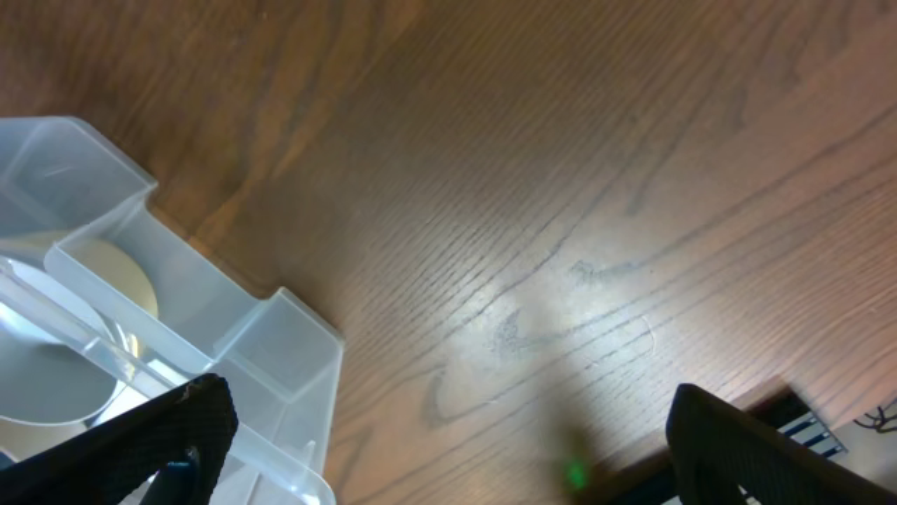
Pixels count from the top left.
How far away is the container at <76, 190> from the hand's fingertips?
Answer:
12 inches
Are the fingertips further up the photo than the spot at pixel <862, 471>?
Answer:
yes
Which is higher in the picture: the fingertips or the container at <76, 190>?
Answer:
the container at <76, 190>
